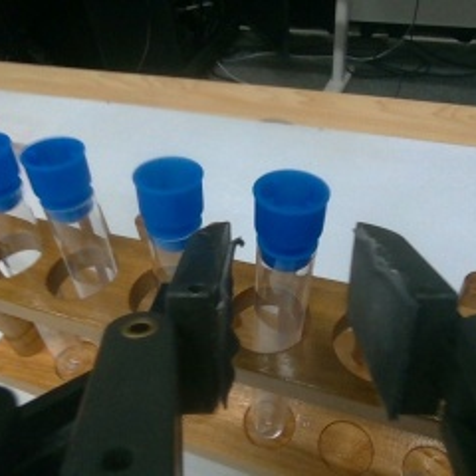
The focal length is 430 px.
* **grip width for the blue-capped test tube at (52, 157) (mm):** 13
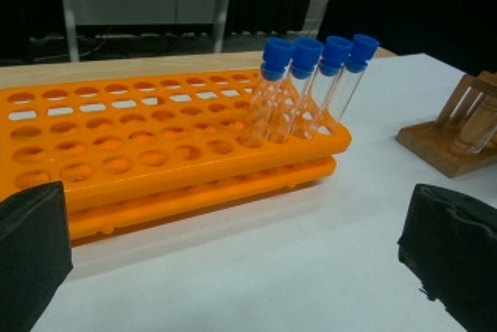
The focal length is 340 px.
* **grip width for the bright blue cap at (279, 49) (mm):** 14
